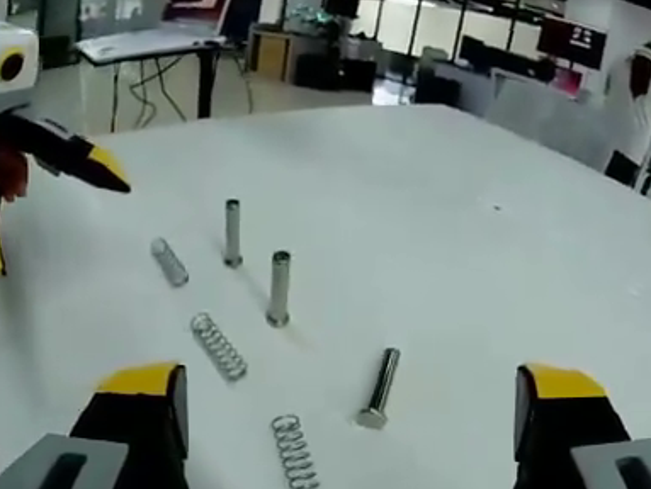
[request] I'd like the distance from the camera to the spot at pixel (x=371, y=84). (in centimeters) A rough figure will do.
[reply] 477 centimetres.
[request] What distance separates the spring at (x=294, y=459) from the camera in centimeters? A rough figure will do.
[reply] 17 centimetres.
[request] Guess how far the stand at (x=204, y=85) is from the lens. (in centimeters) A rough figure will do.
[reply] 81 centimetres.
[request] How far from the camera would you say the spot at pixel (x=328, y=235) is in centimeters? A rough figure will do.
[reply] 36 centimetres.
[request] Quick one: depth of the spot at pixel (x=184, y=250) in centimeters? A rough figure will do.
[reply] 30 centimetres.
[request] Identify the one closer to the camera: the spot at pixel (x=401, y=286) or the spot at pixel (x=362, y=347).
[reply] The spot at pixel (x=362, y=347).
